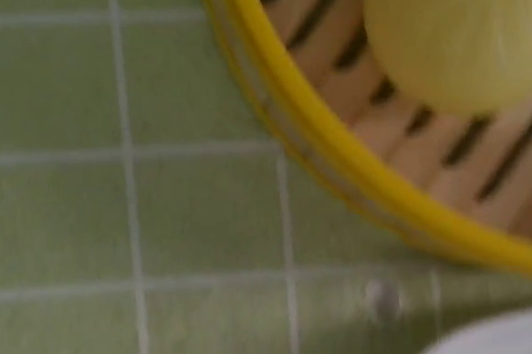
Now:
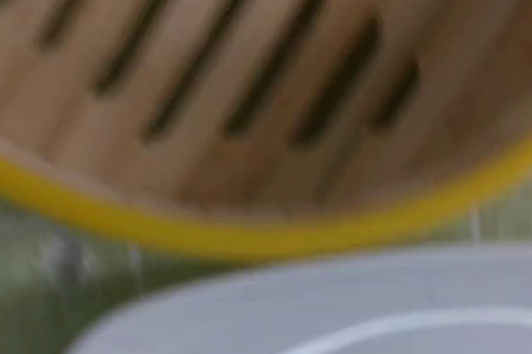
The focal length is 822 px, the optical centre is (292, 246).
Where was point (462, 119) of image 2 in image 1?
out of view
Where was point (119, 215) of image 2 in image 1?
[512, 246]
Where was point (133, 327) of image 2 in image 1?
[455, 351]
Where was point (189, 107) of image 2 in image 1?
[515, 176]
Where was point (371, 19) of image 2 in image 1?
out of view
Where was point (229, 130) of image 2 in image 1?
out of view
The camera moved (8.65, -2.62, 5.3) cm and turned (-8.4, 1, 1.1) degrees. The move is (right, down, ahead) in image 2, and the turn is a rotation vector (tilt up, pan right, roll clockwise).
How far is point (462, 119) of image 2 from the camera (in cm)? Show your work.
Match in image 1: out of view, so can't triangulate
Estimated depth ~ 19.6 cm
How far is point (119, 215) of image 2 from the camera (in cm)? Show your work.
Match in image 1: (512, 246)
Lens distortion: small
Without the rotation = (512, 246) rotated by (8.4, -1, -1.1) degrees = (498, 121)
Shift in x = 498 - 119 = 379 px
Pixels from centre = 498 - 292 = 206 px
Depth = (focal length * move right - pixels from centre * move ahead) / shift = (822 * 8.65 - 206 * 5.3) / 379 = (7110.3 - 1091.8) / 379 = 6018.5 / 379 = 15.9 cm
